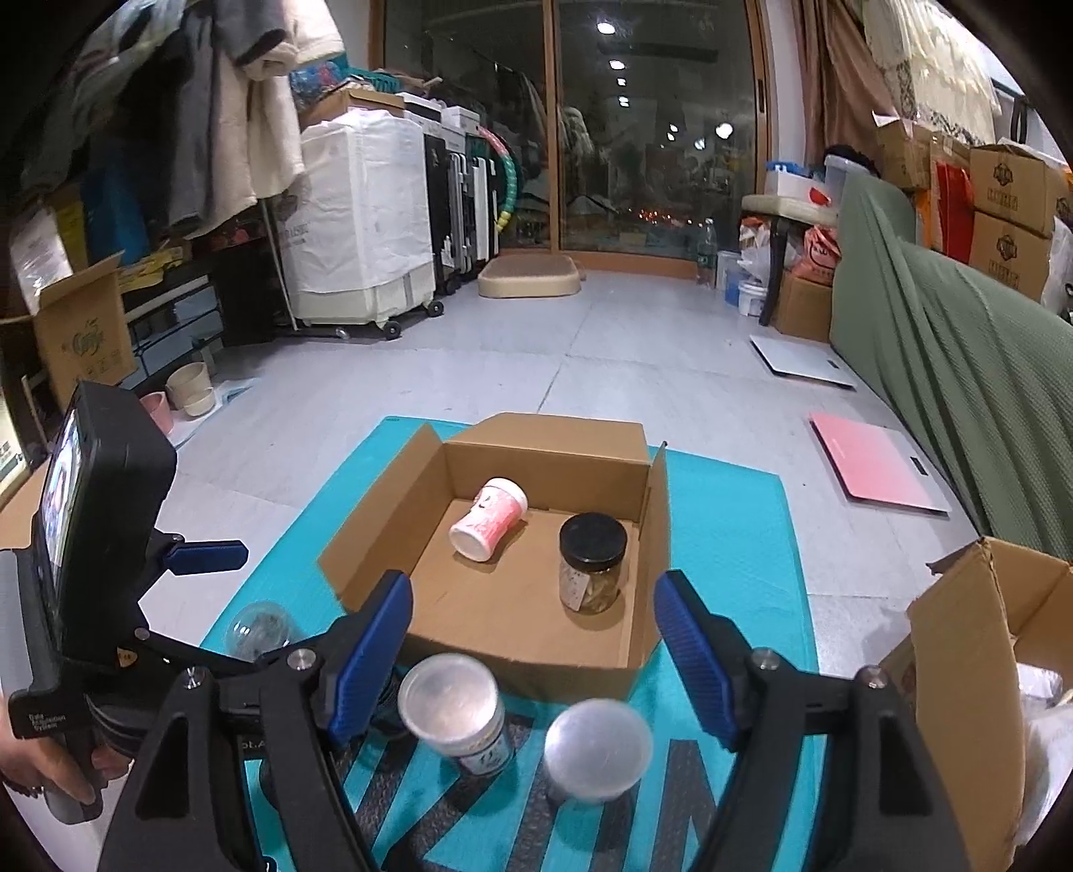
### The black-lidded jar located at (592, 562) or the frosted-lidded jars located at (450, 703): which one is farther away from the camera?
The black-lidded jar

### will need to grip the pink-and-white cup located at (489, 518), how wide is it
Approx. 0.046 m

### Before I go further, how long is the pink-and-white cup located at (489, 518)?
Approx. 0.094 m

### The pink board located at (879, 462) and the pink-and-white cup located at (489, 518): which of them is farther from the lens?
The pink board

